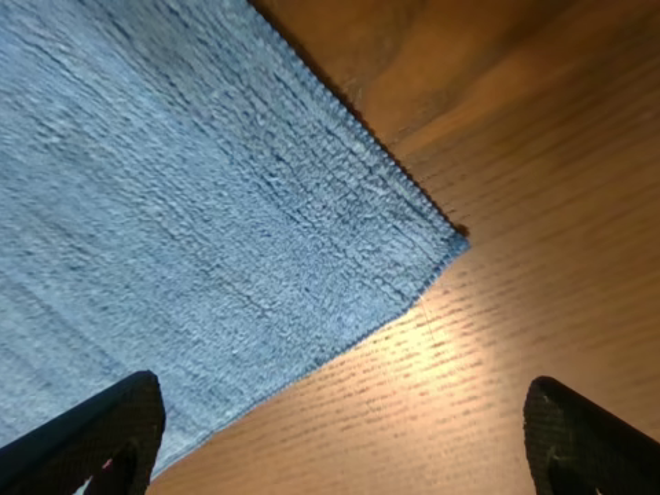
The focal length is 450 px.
Input: is the blue cloth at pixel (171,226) on the gripper's right side
Yes or no?
Output: no
Input: Vertically, in the tool's frame, how far is it from the tool tip's line to the blue cloth? Report lengths in inches.
Output: 0.5 inches up in the tool frame.
Input: Ignoring left-right and up-down, how far ahead of the fingers along the approach axis is the blue cloth? Report lengths in inches.
Output: Something like 2.9 inches.
